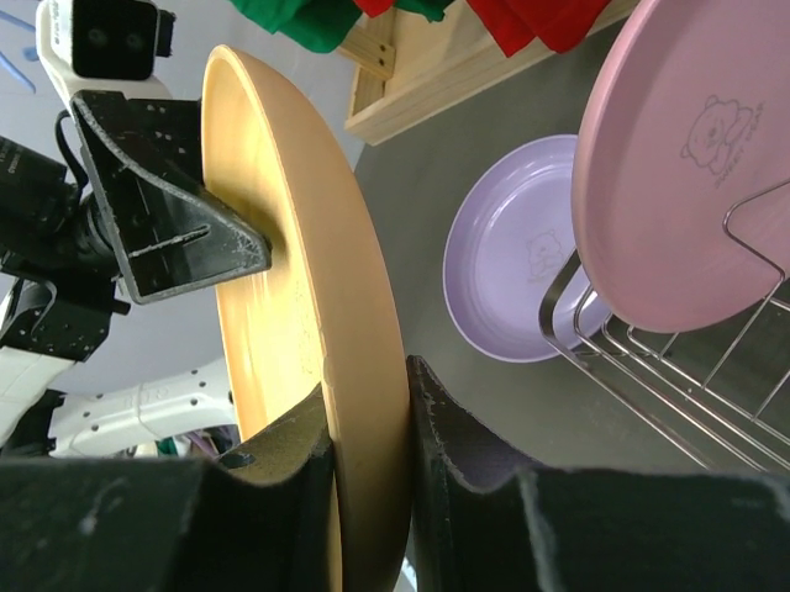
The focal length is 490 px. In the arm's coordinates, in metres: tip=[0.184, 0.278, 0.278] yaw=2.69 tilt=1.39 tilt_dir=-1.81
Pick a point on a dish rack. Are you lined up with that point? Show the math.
Dish rack: pixel (720, 376)
Spot straight below the gripper: (698, 442)
Offset right in the picture ≈ 0.021 m
Offset up in the picture ≈ 0.038 m
Picture right, in the arm's axes = (cos(yaw), sin(yaw)) = (cos(2.69), sin(2.69)) = (-0.900, 0.436)
Picture up, in the arm's axes = (-sin(yaw), cos(yaw)) = (-0.436, -0.900)
Move = offset right × picture right + offset up × picture up = 0.021 × (-0.900, 0.436) + 0.038 × (-0.436, -0.900) = (-0.035, -0.025) m
Goal = tip + move = (0.184, 0.278) + (-0.035, -0.025) = (0.149, 0.253) m
Distance to move = √((-0.035)² + (-0.025)²) = 0.043 m
Lined up (within 0.02 m)? 0.043 ≥ 0.02, so no
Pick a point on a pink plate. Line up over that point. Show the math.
Pink plate: pixel (684, 135)
Spot straight below the gripper: (698, 442)
Offset right in the picture ≈ 0.068 m (measured parallel to the ground, though from here the point appears left of the landing spot)
Offset up in the picture ≈ 0.123 m
Picture right, in the arm's axes = (cos(yaw), sin(yaw)) = (cos(2.69), sin(2.69)) = (-0.900, 0.436)
Picture up, in the arm's axes = (-sin(yaw), cos(yaw)) = (-0.436, -0.900)
Move = offset right × picture right + offset up × picture up = 0.068 × (-0.900, 0.436) + 0.123 × (-0.436, -0.900) = (-0.115, -0.081) m
Goal = tip + move = (0.184, 0.278) + (-0.115, -0.081) = (0.069, 0.197) m
Distance to move = √((-0.115)² + (-0.081)²) = 0.141 m
Lined up before the move (within 0.02 m)? 0.141 ≥ 0.02, so no
